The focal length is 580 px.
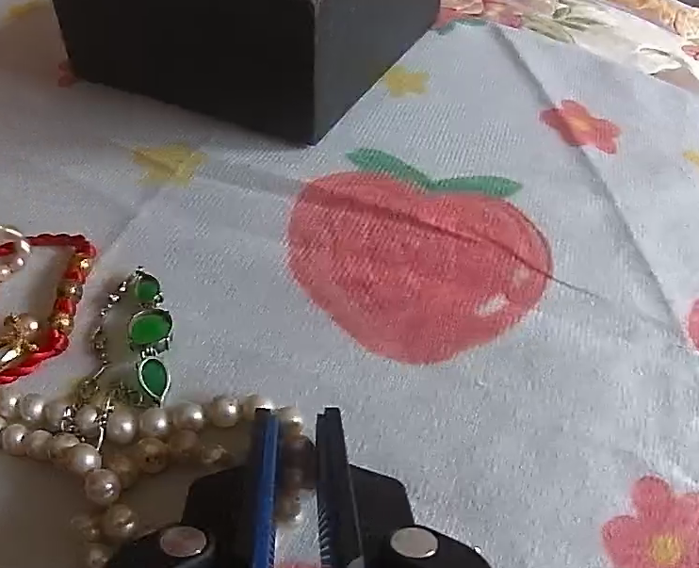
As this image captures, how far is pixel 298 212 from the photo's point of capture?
177 millimetres

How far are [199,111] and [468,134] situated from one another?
10.2 centimetres

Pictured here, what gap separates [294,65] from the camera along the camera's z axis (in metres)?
0.175

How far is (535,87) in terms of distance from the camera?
23.8 centimetres

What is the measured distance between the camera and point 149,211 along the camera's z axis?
176 mm

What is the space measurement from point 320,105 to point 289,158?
0.021 m

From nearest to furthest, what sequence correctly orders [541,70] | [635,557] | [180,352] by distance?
[635,557]
[180,352]
[541,70]

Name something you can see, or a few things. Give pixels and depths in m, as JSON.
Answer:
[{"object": "strawberry-print sheet", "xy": [630, 264], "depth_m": 0.172}, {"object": "black box", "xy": [249, 4], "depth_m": 0.164}]

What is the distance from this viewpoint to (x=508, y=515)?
0.120m

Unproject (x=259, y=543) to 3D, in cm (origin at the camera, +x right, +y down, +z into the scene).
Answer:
(-1.3, 3.9, 8.0)

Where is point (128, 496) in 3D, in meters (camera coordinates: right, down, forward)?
(-0.048, 0.047, 0.115)

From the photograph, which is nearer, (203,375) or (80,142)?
(203,375)

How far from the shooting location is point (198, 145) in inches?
7.79

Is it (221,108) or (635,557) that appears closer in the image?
(635,557)

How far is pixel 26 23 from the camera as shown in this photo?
0.276 metres

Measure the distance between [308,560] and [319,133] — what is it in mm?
139

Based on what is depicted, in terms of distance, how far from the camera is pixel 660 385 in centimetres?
14.3

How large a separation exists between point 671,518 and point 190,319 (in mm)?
135
